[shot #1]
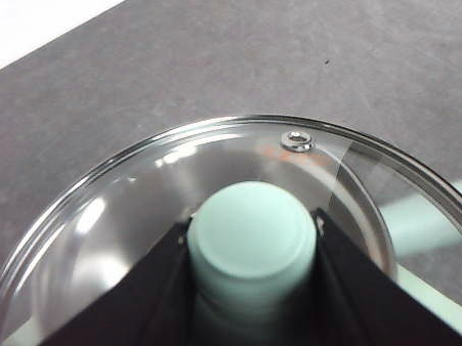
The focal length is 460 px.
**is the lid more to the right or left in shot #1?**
Right.

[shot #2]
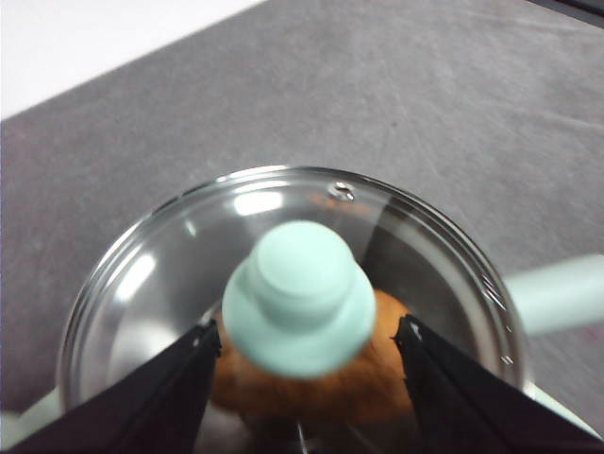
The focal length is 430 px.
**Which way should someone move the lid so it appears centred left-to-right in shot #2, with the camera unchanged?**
Right.

